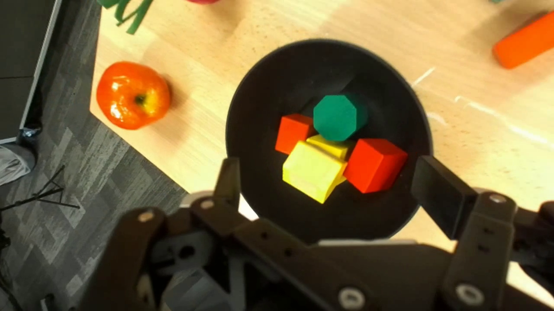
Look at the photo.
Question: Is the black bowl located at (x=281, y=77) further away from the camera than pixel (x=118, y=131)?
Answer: No

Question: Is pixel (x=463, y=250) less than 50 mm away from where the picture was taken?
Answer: No

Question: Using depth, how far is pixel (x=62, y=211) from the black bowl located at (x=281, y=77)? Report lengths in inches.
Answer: Close to 111.5 in.

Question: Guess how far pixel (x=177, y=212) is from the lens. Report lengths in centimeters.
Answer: It's roughly 11.6 cm from the lens.

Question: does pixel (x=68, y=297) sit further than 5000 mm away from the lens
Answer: No

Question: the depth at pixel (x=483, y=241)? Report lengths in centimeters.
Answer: Depth: 8.6 cm.

